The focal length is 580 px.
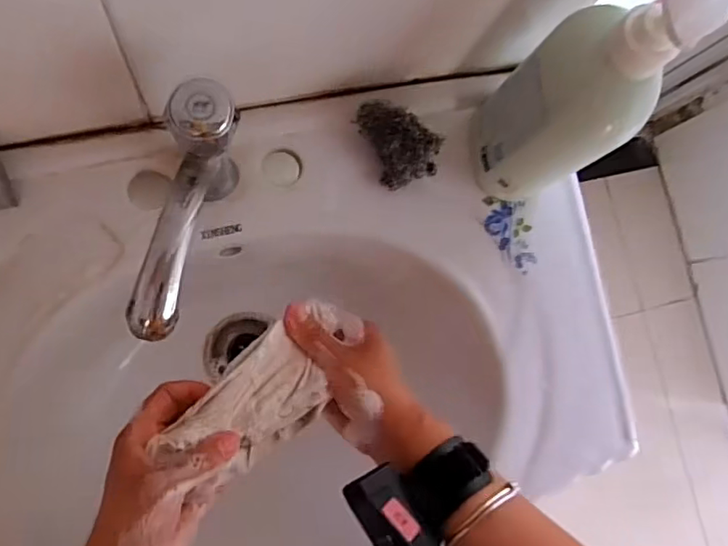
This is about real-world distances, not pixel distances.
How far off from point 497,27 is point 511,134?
0.078 m

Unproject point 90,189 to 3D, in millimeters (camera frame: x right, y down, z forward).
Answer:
(-206, -63, 422)

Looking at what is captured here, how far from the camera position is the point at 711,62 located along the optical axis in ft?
3.744

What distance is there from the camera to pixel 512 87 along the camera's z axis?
433 mm

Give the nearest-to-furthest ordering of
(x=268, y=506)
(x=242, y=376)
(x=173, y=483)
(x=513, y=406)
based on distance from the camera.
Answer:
(x=173, y=483) < (x=242, y=376) < (x=513, y=406) < (x=268, y=506)

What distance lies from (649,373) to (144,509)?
4.201ft

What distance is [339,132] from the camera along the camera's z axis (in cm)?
46.8

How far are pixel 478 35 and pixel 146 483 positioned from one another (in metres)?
0.382

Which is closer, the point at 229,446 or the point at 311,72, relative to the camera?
the point at 229,446

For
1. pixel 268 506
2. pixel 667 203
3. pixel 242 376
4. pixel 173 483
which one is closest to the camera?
pixel 173 483

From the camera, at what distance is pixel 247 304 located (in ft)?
1.840

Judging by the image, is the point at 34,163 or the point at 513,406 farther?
the point at 513,406

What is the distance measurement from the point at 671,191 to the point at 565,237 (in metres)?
1.015

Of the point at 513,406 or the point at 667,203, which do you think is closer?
the point at 513,406

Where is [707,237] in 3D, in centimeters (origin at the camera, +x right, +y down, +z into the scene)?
(72.1, -7.5, 128.9)

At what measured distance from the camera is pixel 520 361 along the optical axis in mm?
494

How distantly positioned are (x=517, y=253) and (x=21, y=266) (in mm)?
394

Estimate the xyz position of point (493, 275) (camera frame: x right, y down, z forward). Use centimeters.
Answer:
(10.8, 0.2, 49.9)

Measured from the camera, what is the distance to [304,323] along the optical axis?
41.4 centimetres

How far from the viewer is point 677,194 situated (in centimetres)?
134.8

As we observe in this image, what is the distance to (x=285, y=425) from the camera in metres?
0.391

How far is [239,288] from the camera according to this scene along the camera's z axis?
1.824ft

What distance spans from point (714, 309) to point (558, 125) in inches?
44.08
